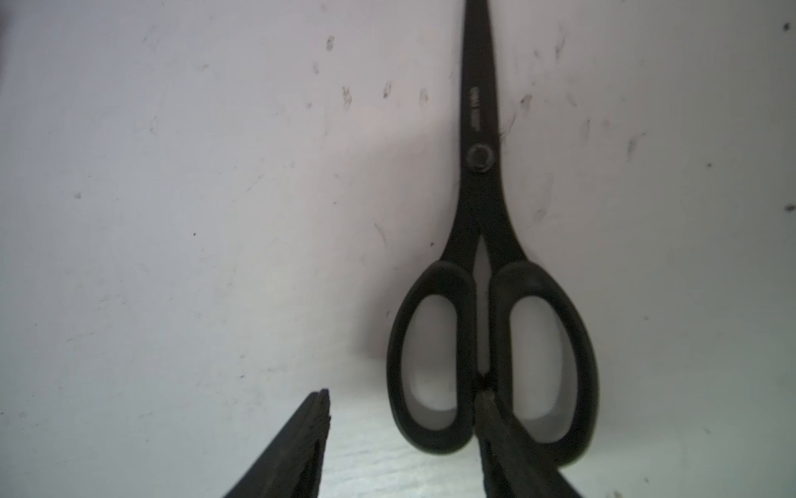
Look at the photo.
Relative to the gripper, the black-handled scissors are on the right.
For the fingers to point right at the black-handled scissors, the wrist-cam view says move up.
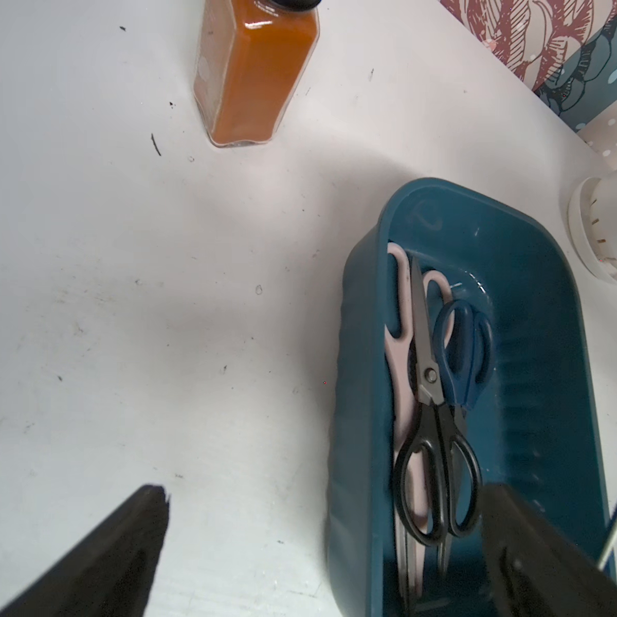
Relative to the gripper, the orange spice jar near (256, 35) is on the left.
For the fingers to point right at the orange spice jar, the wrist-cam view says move up.
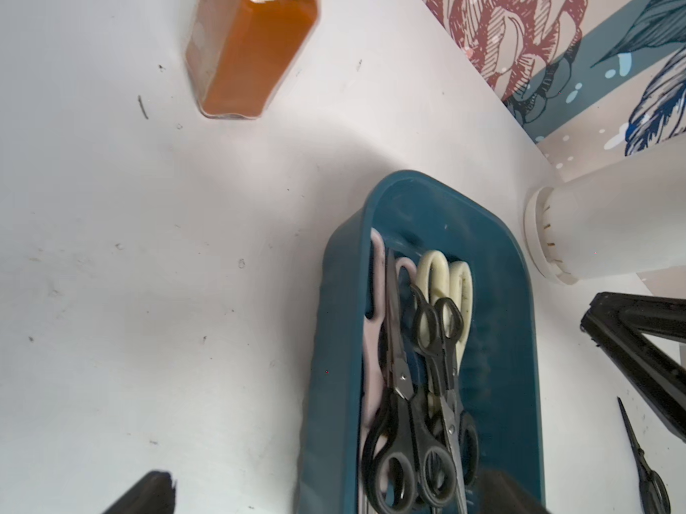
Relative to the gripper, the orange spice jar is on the left.
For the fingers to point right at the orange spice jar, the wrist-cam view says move up.
